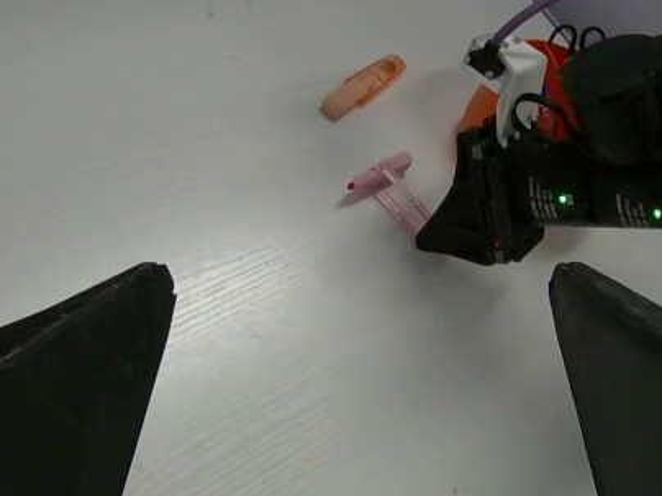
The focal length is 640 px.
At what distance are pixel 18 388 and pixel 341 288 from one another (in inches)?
15.00

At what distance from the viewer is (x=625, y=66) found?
1.097 feet

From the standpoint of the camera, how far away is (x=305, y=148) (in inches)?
20.60

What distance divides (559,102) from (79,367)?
0.475 m

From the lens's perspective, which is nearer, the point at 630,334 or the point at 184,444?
the point at 630,334

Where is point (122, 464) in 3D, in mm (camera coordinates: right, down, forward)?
(-40, 42, 130)

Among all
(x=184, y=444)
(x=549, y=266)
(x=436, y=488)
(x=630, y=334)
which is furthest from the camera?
(x=549, y=266)

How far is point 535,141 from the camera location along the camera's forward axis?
0.416m

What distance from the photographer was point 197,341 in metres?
0.412

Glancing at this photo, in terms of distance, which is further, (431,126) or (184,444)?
(431,126)

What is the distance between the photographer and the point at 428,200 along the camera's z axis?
548 millimetres

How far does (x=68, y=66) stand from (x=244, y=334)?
23.8cm

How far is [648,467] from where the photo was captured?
97 mm

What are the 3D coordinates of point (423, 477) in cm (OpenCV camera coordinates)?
(6.1, 14.9, 42.5)

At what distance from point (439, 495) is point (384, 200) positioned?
0.228m

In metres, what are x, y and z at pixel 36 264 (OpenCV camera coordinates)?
(-0.175, 0.009, 0.398)

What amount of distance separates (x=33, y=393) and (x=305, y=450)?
324 millimetres

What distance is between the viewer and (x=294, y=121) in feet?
1.748

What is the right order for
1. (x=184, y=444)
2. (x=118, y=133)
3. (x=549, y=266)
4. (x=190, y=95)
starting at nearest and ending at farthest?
1. (x=184, y=444)
2. (x=118, y=133)
3. (x=190, y=95)
4. (x=549, y=266)

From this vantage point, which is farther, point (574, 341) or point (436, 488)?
point (436, 488)

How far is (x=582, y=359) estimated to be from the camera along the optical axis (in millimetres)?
128

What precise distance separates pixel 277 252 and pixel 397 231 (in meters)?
0.107

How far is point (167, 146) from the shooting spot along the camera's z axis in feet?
1.555
